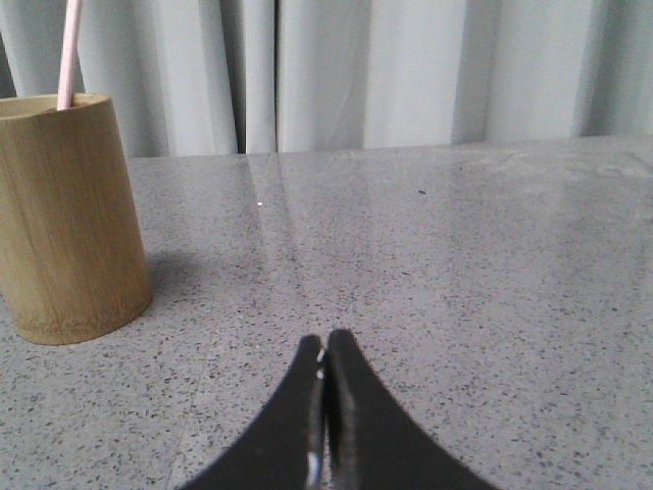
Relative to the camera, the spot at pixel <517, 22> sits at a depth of 64 cm.
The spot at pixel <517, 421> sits 22 cm from the camera.
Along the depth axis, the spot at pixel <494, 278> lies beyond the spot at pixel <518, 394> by 10 cm.
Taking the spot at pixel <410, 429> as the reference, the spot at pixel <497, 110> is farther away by 62 cm.
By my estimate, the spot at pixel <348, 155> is 64 cm from the camera.
